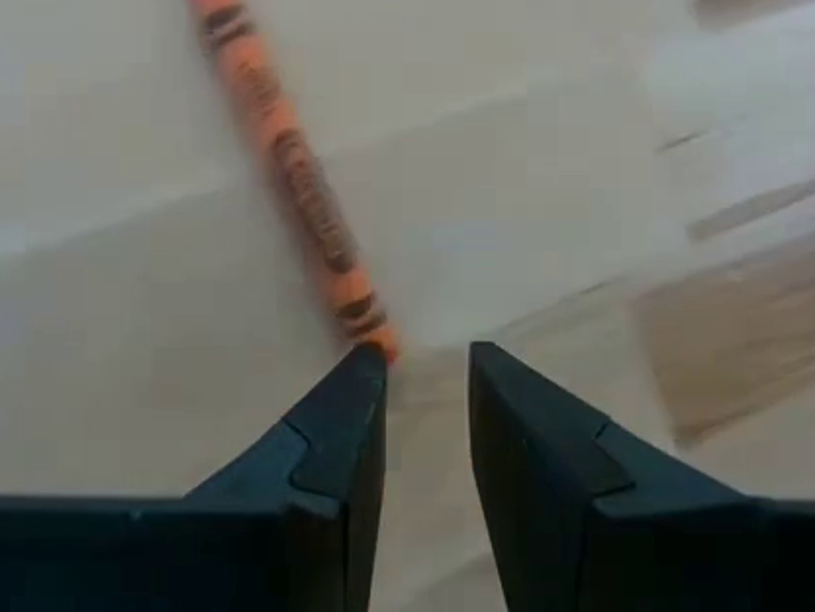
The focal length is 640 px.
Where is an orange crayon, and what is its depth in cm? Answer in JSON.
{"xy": [277, 161], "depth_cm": 12.8}
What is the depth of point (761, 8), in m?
0.16
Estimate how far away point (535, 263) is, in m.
0.14
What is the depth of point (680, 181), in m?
0.16
